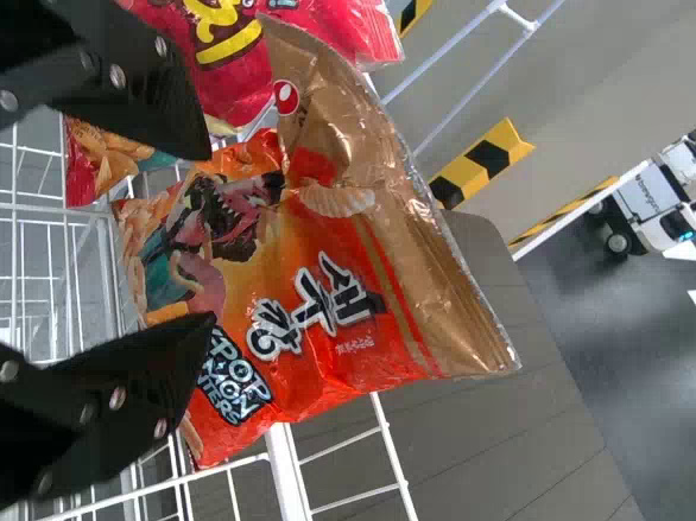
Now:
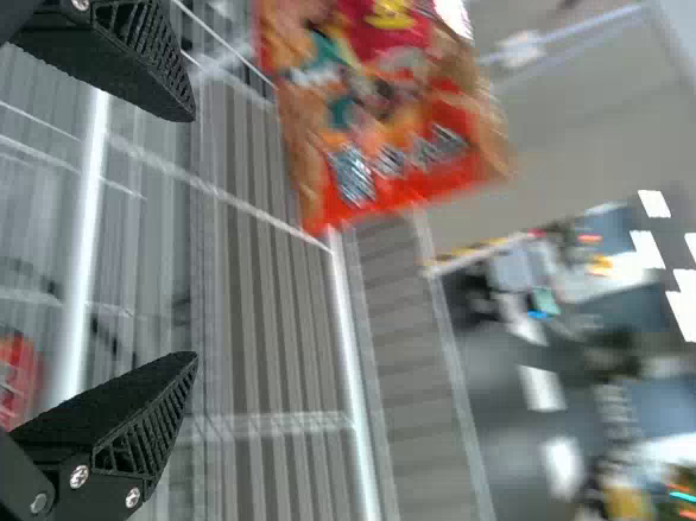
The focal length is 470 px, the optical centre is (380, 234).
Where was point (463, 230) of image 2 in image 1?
[566, 185]
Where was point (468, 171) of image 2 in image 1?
[411, 356]
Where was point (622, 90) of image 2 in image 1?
out of view
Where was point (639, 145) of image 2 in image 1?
out of view
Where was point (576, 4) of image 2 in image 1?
out of view
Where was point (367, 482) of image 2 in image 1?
out of view
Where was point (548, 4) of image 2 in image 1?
out of view
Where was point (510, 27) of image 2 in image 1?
out of view
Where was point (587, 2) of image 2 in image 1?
out of view
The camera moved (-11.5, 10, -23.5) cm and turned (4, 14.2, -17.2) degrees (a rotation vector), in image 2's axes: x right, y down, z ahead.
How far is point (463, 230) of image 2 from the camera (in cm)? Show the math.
Same point in image 1: (566, 185)
Lens distortion: small
Without the rotation = (566, 185) rotated by (-4, -14.2, 17.2) degrees = (443, 256)
Disparity in y = 256 − 230 = 26 px
Pixels from centre = 256 − 234 = 22 px
Depth = (focal length × move down − pixels from centre × move ahead) / disparity = (470 × 10 − 22 × (-23.5)) / 26 = (4700 − (-517)) / 26 = 5217 / 26 = 200.7 cm
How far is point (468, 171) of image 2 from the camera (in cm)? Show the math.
Same point in image 1: (411, 356)
Lens distortion: small
Without the rotation = (411, 356) rotated by (-4, -14.2, 17.2) degrees = (250, 381)
Disparity in x = 250 − 468 = -218 px
Pixels from centre = 250 − 380 = -130 px
Depth = (focal length × move right − pixels from centre × move ahead) / disparity = (470 × (-11.5) − (-130) × (-23.5)) / (-218) = (-5405 − 3055) / (-218) = -8460 / (-218) = 38.8 cm
